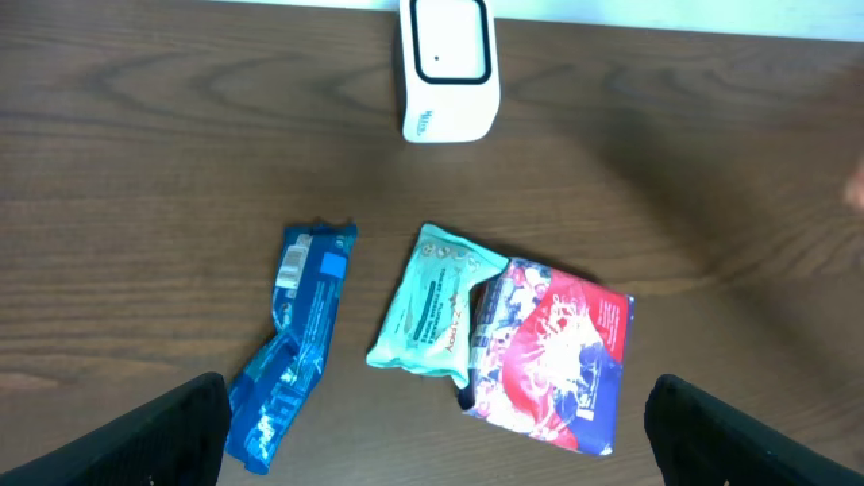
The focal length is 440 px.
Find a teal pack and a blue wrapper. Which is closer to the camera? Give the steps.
Teal pack: pixel (421, 346), depth ≈ 33.5 cm
Blue wrapper: pixel (277, 380), depth ≈ 30.4 cm
Compare the depths: 30.4 < 33.5
Answer: blue wrapper
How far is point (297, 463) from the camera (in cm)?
31.7
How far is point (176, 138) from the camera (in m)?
0.372
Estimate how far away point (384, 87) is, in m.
0.442
